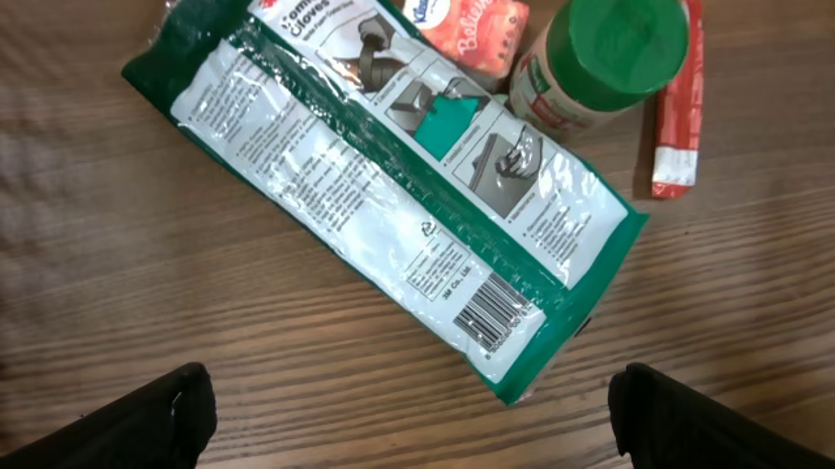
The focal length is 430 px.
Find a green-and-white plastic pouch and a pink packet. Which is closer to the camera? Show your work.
Green-and-white plastic pouch: at (390, 196), depth: about 22.6 cm
Pink packet: at (476, 26), depth: about 25.5 cm
Comparison: 22.6 < 25.5
Closer: green-and-white plastic pouch
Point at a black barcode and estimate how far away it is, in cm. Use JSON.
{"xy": [493, 313], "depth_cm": 23.6}
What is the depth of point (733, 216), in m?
0.302
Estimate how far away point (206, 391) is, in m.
0.094
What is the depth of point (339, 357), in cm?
25.5
